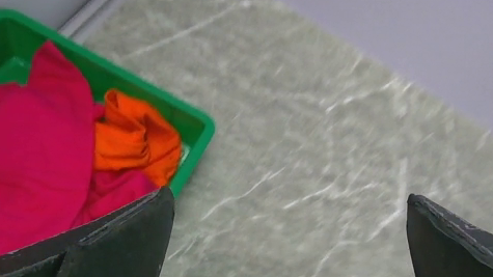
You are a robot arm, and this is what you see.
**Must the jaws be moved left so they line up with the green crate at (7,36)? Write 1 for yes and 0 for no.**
1

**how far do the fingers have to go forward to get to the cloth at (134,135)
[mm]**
Around 197 millimetres forward.

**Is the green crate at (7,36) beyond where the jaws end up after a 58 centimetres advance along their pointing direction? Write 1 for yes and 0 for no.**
0

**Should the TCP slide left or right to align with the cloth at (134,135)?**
Left!

